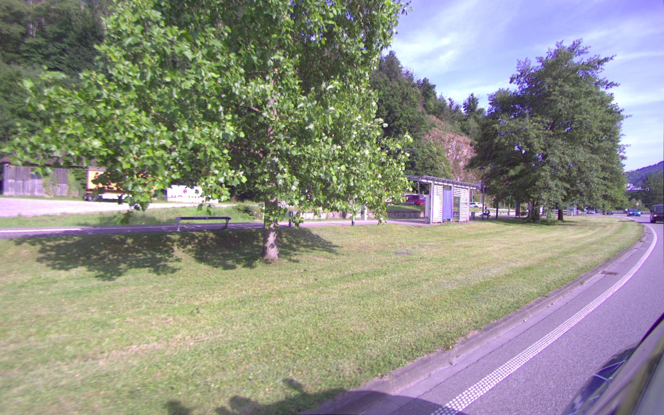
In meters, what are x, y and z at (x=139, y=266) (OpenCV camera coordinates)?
(-4.37, 1.41, 7.97)

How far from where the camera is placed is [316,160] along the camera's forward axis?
7.37m

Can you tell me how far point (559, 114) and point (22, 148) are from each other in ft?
110

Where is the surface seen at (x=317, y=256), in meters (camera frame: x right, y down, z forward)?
(-0.28, 1.46, 9.89)

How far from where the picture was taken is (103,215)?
888 inches

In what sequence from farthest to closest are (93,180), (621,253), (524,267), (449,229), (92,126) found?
1. (449,229)
2. (621,253)
3. (524,267)
4. (93,180)
5. (92,126)

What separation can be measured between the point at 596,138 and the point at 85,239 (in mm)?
35999

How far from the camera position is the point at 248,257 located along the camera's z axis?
8.91m

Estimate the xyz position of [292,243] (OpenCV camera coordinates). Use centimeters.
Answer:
(-129, 139, 1243)

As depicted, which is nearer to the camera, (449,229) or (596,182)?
(449,229)

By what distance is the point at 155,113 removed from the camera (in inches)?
243

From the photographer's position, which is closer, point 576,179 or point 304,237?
point 304,237

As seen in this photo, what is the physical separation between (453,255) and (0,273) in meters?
10.9

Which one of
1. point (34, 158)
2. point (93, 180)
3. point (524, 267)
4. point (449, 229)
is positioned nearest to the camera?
point (34, 158)

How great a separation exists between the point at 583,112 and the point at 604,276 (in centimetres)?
2254

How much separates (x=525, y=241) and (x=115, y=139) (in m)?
14.8

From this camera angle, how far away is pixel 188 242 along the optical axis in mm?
10259

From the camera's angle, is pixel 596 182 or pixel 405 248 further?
pixel 596 182

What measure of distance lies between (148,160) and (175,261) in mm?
4412

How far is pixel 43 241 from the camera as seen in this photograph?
8174 mm

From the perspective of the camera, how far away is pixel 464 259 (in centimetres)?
941

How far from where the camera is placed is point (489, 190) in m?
31.3

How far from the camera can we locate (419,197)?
48289 millimetres
